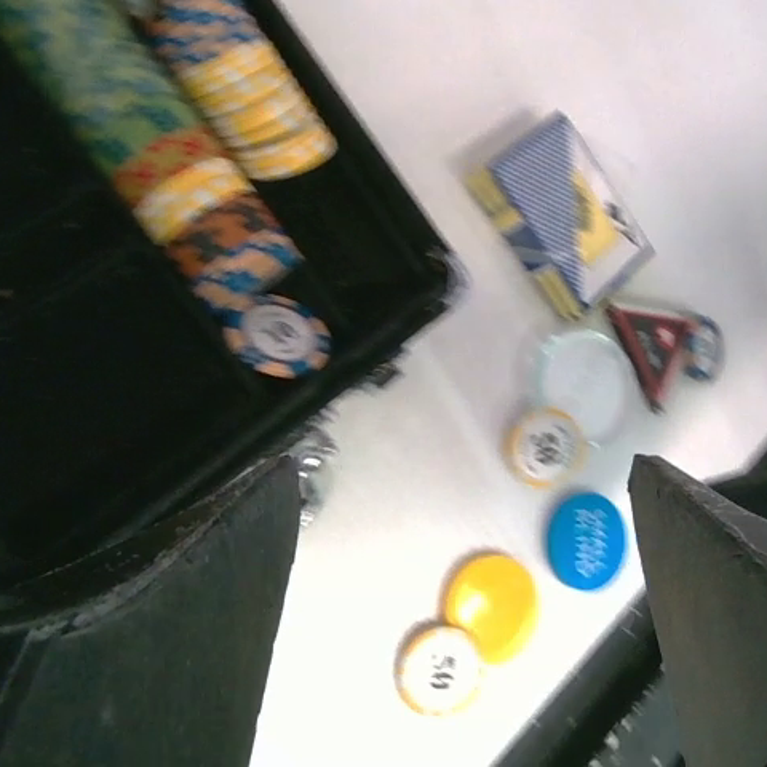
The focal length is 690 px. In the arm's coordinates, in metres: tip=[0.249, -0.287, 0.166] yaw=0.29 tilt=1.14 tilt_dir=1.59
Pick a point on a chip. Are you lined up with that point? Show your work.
Chip: at (437, 662)
Going straight down, the gripper lands at: (281, 490)
Gap right in the picture ~ 0.072 m
Gap up in the picture ~ -0.074 m
Picture right, in the arm's axes = (cos(yaw), sin(yaw)) = (cos(0.29), sin(0.29)) = (0.958, 0.286)
Picture up, in the arm's axes = (-sin(yaw), cos(yaw)) = (-0.286, 0.958)
Move = gap right * picture right + gap up * picture up = 0.072 * (0.958, 0.286) + (-0.074) * (-0.286, 0.958) = (0.090, -0.050) m
Target = tip + move = (0.249, -0.287) + (0.090, -0.050) = (0.339, -0.337) m
Length of the move = sqrt(0.090**2 + (-0.050)**2) = 0.103 m
Lined up (within 0.02 m)? 0.103 >= 0.02, so no
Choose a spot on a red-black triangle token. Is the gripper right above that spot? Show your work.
Red-black triangle token: at (654, 331)
Going straight down, the gripper lands at: (281, 490)
Gap right in the picture ~ 0.207 m
Gap up in the picture ~ 0.093 m
Picture right, in the arm's axes = (cos(yaw), sin(yaw)) = (cos(0.29), sin(0.29)) = (0.958, 0.286)
Picture up, in the arm's axes = (-sin(yaw), cos(yaw)) = (-0.286, 0.958)
Move = gap right * picture right + gap up * picture up = 0.207 * (0.958, 0.286) + 0.093 * (-0.286, 0.958) = (0.172, 0.148) m
Target = tip + move = (0.249, -0.287) + (0.172, 0.148) = (0.421, -0.139) m
Length of the move = sqrt(0.172**2 + 0.148**2) = 0.227 m
Lined up (within 0.02 m)? 0.227 >= 0.02, so no
